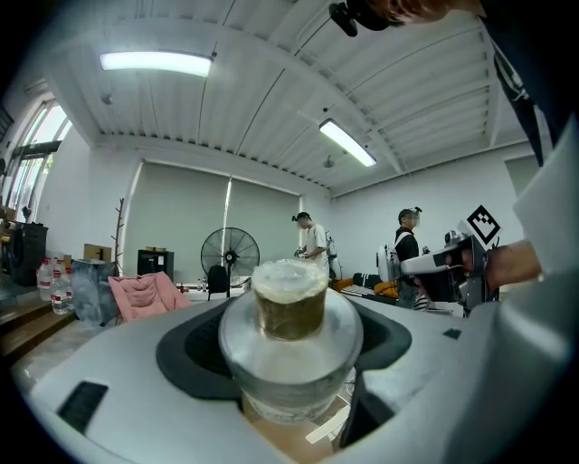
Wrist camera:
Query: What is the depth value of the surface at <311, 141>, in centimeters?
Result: About 207.7 centimeters.
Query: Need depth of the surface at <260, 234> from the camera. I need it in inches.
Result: Its depth is about 113.0 inches.
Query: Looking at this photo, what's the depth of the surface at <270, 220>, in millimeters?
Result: Somewhere near 3038 millimeters.
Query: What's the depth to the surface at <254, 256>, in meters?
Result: Roughly 1.884 meters.
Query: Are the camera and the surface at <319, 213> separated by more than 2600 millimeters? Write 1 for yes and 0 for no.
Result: 1
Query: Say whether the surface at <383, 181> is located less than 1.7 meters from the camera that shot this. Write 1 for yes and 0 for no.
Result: 0
